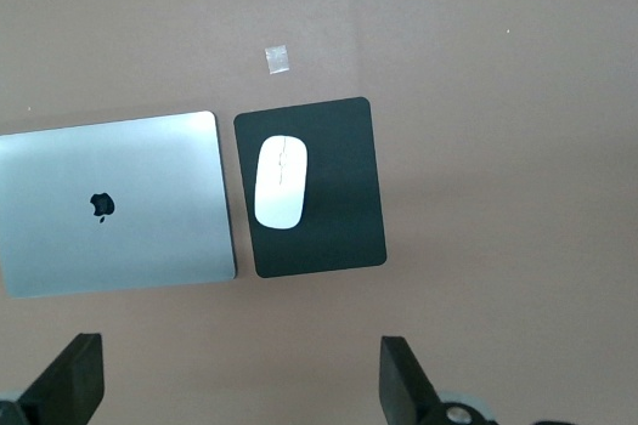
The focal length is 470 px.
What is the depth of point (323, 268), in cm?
58.8
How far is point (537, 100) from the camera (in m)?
0.544
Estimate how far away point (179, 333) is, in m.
0.614
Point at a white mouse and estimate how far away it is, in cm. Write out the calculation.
Location: (281, 181)
Edge pixels: (276, 228), (284, 137)
Span in pixels = √((284 − 276)² + (228 − 137)²) = 91 px
Physical span ≈ 11.0 cm
Distance from the camera = focal length × physical span ÷ span in pixels = 470 × 11.0 ÷ 91 = 56.8 cm
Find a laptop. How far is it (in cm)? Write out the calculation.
Location: (116, 205)
Edge pixels: (96, 124), (116, 289)
Span in pixels = √((116 − 96)² + (289 − 124)²) = 166 px
Physical span ≈ 21.2 cm
Distance from the camera = focal length × physical span ÷ span in pixels = 470 × 21.2 ÷ 166 = 60.0 cm
